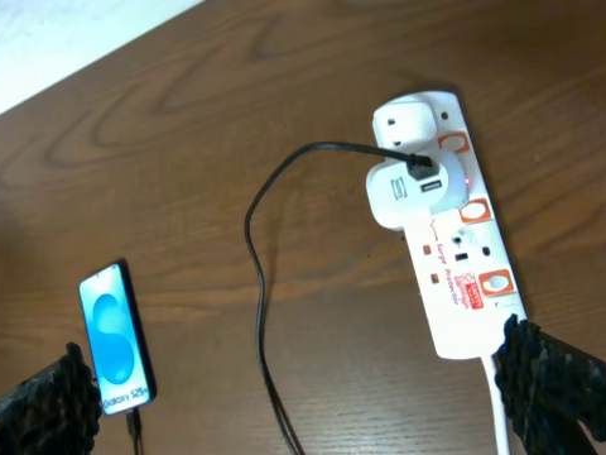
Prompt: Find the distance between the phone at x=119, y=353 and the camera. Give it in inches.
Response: approx. 17.8 in

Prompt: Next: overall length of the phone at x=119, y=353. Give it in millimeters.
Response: approx. 157 mm

